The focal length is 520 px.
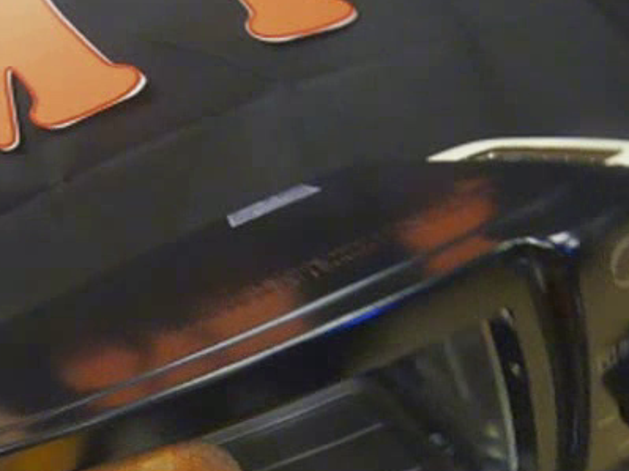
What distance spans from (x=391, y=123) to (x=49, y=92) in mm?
435

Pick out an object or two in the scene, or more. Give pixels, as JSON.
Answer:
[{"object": "black toaster oven", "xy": [253, 282]}]

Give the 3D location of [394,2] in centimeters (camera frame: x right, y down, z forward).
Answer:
(13.9, -36.7, 64.2)

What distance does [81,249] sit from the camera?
609mm

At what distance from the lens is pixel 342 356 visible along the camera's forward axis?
0.325 ft

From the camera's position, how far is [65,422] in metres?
0.095

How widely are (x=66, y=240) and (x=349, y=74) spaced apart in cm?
44.1

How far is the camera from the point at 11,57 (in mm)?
544

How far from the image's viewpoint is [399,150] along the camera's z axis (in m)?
0.680

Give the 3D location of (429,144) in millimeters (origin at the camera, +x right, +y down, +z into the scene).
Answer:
(163, -144, 686)

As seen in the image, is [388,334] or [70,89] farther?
[70,89]

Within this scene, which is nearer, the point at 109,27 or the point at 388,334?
the point at 388,334

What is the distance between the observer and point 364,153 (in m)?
0.671

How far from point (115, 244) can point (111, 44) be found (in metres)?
0.299

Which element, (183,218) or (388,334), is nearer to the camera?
(388,334)

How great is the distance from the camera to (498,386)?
119mm

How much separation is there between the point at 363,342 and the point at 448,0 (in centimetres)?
72.2

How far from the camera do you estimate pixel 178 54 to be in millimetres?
595
